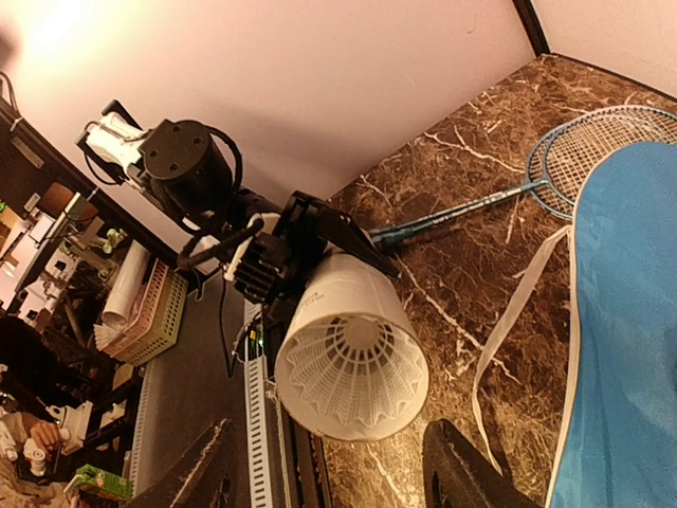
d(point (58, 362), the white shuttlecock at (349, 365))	310.9 centimeters
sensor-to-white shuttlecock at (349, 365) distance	18.7 centimeters
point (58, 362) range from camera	226.0 centimeters
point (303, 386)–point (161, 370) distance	73.1 centimeters
